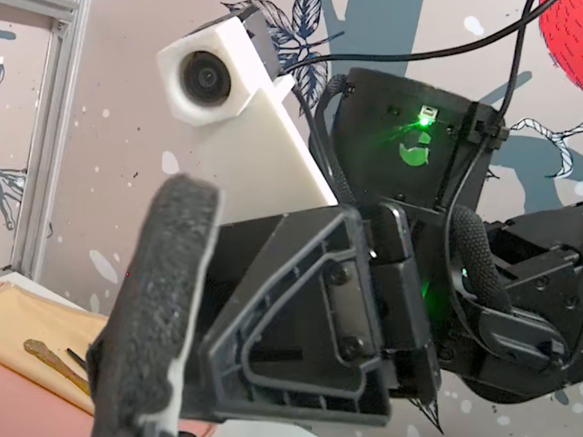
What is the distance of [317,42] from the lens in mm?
727

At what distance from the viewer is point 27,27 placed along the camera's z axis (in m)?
0.738

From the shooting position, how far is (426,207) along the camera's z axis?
281mm

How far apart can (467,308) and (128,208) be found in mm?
645

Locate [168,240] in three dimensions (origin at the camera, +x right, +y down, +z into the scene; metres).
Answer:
(-0.025, 0.004, 0.108)

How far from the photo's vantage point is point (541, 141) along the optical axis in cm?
69.9

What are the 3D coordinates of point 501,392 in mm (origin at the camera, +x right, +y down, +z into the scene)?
(90, 73, 301)

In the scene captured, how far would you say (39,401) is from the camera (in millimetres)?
573

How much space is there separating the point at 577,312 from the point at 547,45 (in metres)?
0.459

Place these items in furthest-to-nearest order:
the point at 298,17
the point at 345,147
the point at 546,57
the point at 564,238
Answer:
1. the point at 298,17
2. the point at 546,57
3. the point at 564,238
4. the point at 345,147

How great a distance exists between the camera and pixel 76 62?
32.14 inches

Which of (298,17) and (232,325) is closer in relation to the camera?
(232,325)

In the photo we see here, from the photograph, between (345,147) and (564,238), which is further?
(564,238)

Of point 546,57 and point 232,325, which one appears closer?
point 232,325

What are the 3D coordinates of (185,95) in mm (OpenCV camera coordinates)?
(-41, -45, 207)

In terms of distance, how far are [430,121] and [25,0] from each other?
632 millimetres

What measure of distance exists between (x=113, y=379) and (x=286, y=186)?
134mm

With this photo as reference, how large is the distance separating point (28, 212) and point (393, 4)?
63.4 centimetres

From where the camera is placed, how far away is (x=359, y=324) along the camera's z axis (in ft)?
0.613

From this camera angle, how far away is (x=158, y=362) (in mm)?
96

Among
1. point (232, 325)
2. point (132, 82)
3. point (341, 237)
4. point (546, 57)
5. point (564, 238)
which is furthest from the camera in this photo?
point (132, 82)

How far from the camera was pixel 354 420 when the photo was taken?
0.178 meters

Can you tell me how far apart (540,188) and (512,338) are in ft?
1.513
